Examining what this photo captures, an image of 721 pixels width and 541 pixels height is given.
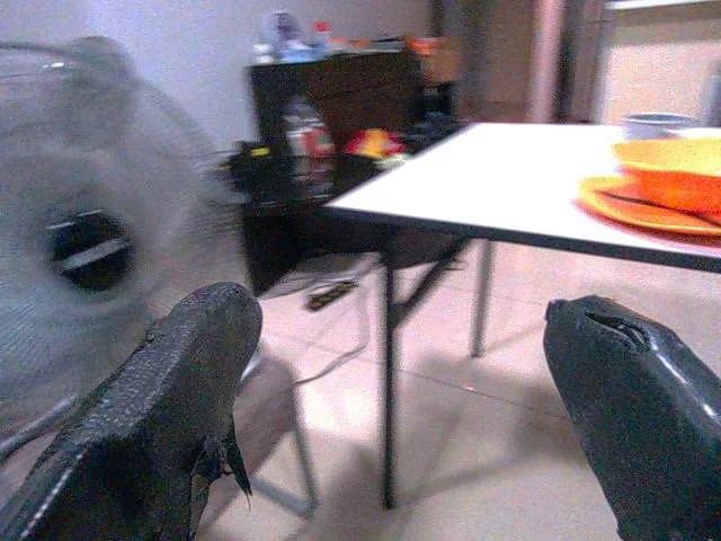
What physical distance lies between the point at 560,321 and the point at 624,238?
460 mm

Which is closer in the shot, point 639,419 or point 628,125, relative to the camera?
point 639,419

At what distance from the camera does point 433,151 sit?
0.87 metres

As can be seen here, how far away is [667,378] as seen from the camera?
0.228 ft

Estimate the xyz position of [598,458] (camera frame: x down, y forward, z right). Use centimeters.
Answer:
(2.9, 7.1, 3.7)

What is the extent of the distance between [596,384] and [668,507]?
21mm

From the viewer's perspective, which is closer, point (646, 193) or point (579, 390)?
point (579, 390)

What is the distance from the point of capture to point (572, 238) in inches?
19.38

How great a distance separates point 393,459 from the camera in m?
0.87

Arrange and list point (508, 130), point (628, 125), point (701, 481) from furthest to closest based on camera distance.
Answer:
1. point (508, 130)
2. point (628, 125)
3. point (701, 481)

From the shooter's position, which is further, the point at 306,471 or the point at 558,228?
the point at 306,471

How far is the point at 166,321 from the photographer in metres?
0.08

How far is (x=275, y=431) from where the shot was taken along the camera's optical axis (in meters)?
0.78

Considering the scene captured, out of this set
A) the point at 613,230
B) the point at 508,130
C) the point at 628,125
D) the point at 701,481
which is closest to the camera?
the point at 701,481

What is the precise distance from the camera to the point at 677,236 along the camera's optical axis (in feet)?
1.54

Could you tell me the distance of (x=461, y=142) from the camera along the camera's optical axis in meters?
0.91

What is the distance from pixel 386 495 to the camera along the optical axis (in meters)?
0.90

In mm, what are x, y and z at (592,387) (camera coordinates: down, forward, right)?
(20, 79, 40)

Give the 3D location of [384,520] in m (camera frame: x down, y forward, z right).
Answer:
(0.488, 0.898, 0.044)

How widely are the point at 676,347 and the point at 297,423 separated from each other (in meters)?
0.81

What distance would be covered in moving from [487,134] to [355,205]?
442mm
